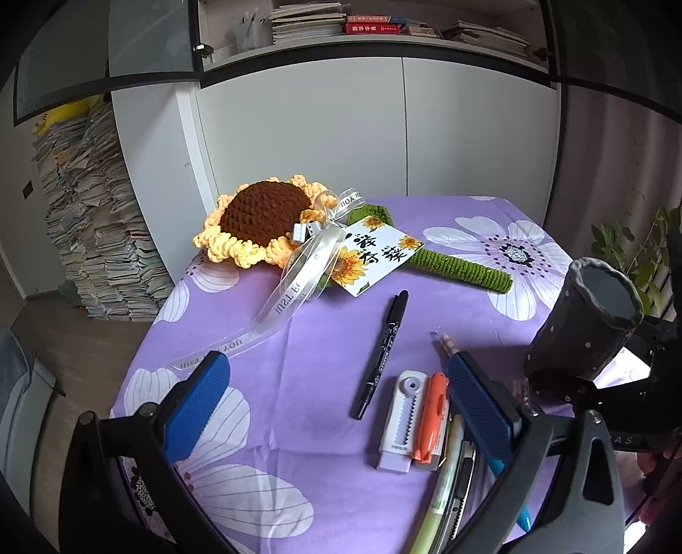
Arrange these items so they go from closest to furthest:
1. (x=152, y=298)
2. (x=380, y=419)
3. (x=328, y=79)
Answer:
1. (x=380, y=419)
2. (x=328, y=79)
3. (x=152, y=298)

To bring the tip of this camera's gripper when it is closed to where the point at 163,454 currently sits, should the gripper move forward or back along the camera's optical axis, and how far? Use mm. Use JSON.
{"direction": "back", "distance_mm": 85}

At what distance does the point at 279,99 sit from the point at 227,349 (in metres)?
0.57

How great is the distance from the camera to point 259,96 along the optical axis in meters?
0.49

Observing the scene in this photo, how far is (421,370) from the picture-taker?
0.19 m

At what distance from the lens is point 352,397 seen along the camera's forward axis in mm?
182

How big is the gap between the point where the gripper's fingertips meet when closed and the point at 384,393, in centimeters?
7.9

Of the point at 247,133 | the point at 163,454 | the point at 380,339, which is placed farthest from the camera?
the point at 247,133

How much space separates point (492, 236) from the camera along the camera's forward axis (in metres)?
0.34

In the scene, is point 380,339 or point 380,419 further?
point 380,339

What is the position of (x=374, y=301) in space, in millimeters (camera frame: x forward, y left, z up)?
(262, -32, -23)

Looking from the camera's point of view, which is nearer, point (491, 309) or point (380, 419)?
point (380, 419)

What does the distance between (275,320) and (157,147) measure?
0.60 meters

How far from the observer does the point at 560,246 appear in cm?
68.5

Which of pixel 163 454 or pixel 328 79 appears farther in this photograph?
pixel 328 79

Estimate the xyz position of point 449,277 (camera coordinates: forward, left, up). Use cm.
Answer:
(27.9, -12.1, 0.1)

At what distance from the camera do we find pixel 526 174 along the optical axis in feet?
2.03

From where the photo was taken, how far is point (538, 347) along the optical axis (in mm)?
149

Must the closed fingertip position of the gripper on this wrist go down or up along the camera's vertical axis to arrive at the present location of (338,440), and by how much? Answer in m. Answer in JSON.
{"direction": "down", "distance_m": 0.076}

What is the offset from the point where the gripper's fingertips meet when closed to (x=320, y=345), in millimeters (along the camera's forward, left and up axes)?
(93, 19, -24)

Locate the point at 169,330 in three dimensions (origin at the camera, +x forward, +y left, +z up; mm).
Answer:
(247, 197, -60)

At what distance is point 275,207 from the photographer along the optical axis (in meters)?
0.31

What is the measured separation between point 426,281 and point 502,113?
2.031 ft

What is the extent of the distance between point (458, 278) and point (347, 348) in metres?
0.15

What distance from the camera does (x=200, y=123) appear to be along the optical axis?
51.3cm

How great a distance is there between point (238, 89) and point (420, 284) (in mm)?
605

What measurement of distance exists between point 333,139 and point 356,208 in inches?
13.33
